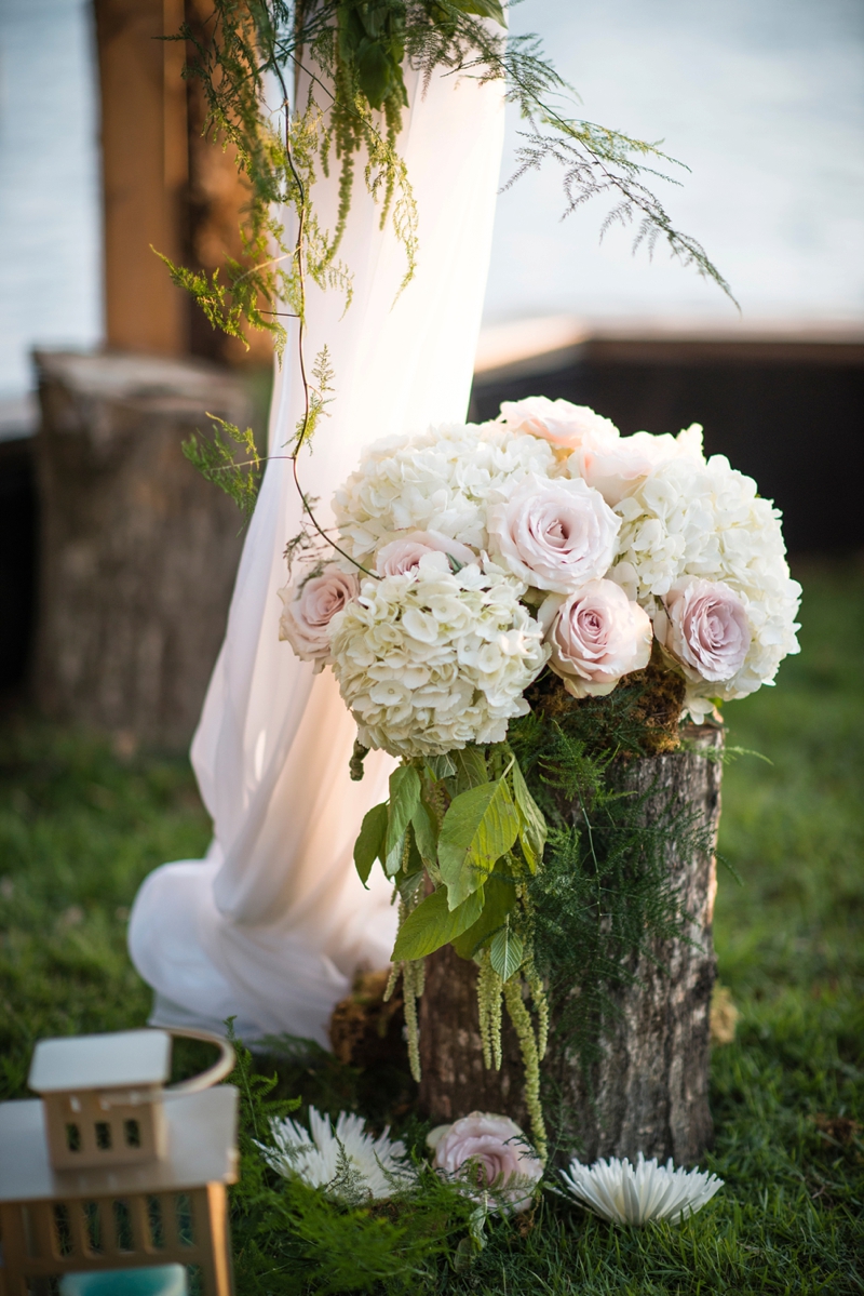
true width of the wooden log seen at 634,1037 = 24 centimetres
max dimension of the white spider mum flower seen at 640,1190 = 12 centimetres
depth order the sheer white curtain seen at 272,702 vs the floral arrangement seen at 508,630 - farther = the sheer white curtain
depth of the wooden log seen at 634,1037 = 104 centimetres
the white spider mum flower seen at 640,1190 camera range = 101 centimetres
